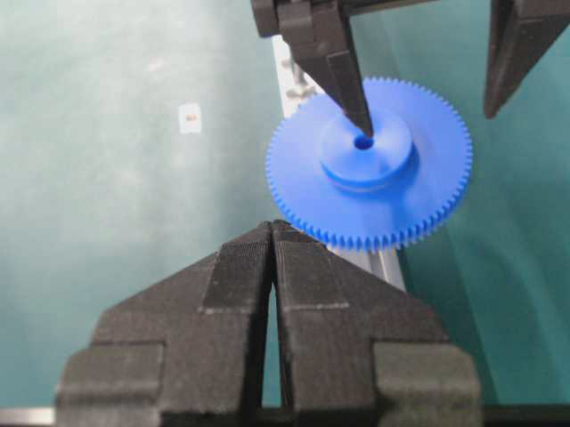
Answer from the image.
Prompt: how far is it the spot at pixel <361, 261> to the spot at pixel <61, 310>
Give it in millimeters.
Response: 213 mm

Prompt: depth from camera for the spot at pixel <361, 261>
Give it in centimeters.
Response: 38.8 cm

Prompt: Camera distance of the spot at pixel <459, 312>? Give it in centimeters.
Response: 37.8 cm

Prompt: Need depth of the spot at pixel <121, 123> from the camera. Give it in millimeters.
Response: 491 mm

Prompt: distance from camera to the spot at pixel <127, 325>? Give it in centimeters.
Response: 8.6 cm

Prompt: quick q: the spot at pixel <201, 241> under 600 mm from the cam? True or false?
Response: True

